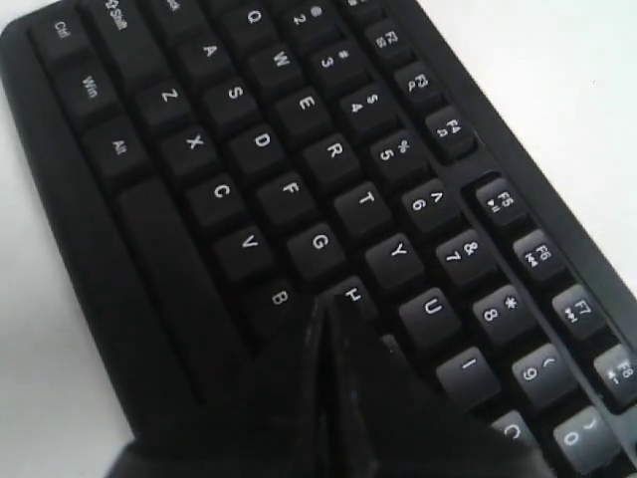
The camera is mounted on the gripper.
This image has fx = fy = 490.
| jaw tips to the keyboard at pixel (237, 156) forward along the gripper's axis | 5 cm |
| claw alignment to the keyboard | 3 cm left / 4 cm up |
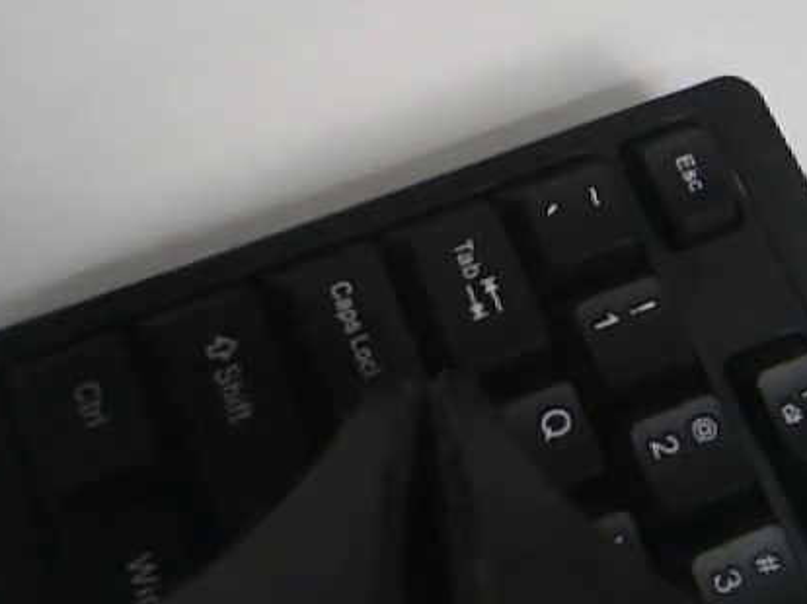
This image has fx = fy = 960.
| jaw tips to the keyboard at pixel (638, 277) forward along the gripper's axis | 3 cm |
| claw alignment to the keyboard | 3 cm right / 2 cm up |
